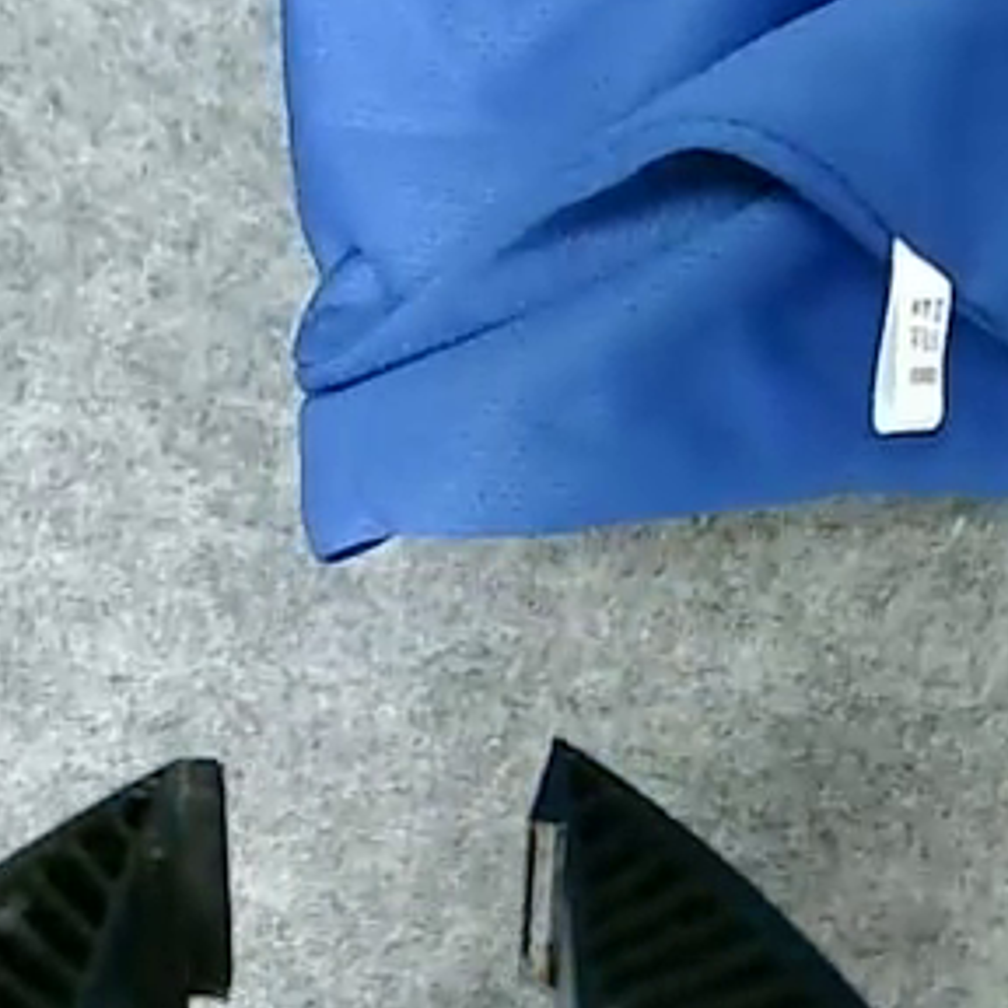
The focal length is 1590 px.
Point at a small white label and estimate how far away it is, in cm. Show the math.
Position in the image: (915, 344)
Opposite edges: (905, 434), (919, 256)
Size in the image = √((919 − 905)² + (434 − 256)²) = 179 px
Real size ≈ 2.2 cm
Distance from the camera = focal length × real size / size in the image = 1590 × 2.2 / 179 = 19.5 cm
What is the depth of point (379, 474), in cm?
19.2
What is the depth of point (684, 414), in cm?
18.8
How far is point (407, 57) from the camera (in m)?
0.19
